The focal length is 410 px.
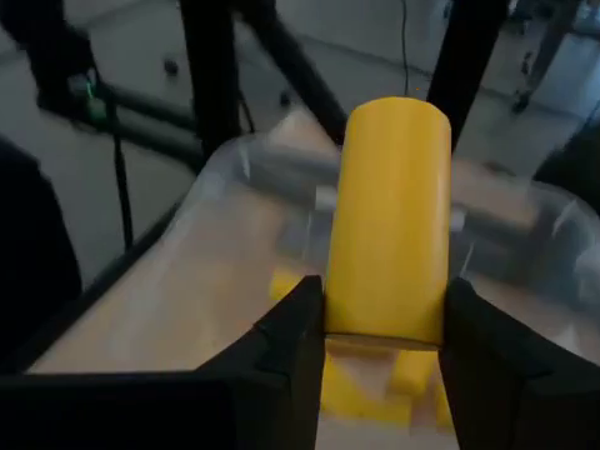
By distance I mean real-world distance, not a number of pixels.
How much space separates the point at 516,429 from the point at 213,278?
35.4 cm

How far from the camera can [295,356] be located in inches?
2.63

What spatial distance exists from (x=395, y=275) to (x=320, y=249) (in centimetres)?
33.0

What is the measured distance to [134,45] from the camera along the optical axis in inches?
85.76

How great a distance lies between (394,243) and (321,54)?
2.380m

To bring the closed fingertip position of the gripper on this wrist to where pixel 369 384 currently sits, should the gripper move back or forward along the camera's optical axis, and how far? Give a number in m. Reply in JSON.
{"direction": "forward", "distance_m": 0.204}

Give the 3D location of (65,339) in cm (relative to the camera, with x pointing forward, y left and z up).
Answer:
(34.7, 19.0, -9.3)

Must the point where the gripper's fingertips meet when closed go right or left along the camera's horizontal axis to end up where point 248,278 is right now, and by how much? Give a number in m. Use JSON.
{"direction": "left", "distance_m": 0.070}

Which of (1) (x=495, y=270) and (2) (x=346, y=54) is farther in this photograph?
(2) (x=346, y=54)

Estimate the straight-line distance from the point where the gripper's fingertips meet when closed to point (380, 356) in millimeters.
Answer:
234

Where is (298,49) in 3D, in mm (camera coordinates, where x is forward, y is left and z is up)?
(357, 1, 154)

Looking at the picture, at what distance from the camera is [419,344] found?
0.090 metres

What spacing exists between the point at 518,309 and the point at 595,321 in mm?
143

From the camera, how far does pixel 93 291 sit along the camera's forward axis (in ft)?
1.241

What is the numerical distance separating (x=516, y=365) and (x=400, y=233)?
0.040 meters

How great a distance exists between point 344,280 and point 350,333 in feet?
0.040

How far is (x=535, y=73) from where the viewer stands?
196.4 centimetres

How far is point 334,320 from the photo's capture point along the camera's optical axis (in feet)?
0.307

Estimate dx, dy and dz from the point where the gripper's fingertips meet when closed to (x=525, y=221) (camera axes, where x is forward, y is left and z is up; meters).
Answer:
(0.206, -0.163, 0.022)

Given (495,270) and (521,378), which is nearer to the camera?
(521,378)

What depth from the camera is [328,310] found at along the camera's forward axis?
0.096 metres

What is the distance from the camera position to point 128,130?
54.2 cm

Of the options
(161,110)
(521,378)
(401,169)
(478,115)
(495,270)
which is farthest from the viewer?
(478,115)

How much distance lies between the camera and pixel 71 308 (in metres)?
0.367

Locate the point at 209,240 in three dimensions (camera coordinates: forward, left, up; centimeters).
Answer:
(27.0, 5.8, -1.0)

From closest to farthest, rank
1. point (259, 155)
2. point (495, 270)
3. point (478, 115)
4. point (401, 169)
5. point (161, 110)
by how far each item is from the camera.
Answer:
point (401, 169) < point (259, 155) < point (495, 270) < point (161, 110) < point (478, 115)

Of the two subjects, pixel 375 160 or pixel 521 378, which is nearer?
pixel 521 378
